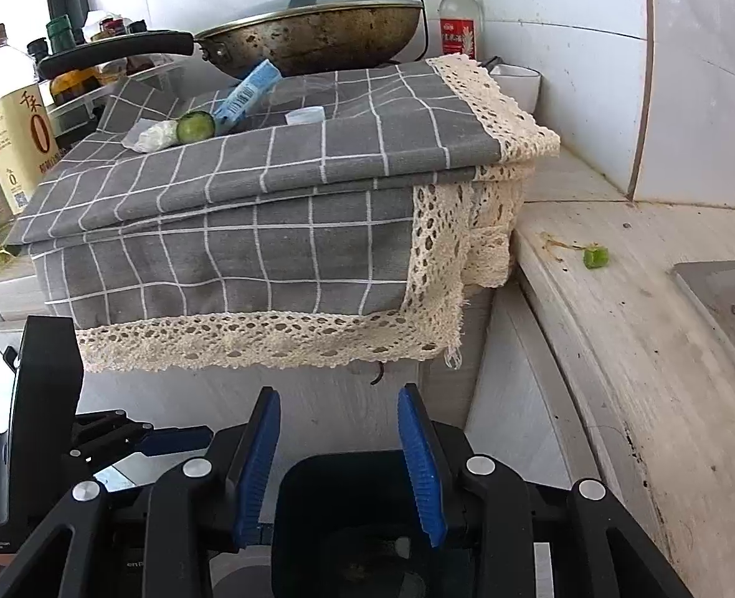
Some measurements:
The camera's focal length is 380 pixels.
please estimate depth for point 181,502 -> 62 millimeters
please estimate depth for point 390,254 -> 221 millimeters
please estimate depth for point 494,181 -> 213 millimeters
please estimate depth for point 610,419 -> 132 millimeters
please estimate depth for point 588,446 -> 178 millimeters
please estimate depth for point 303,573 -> 432 millimeters
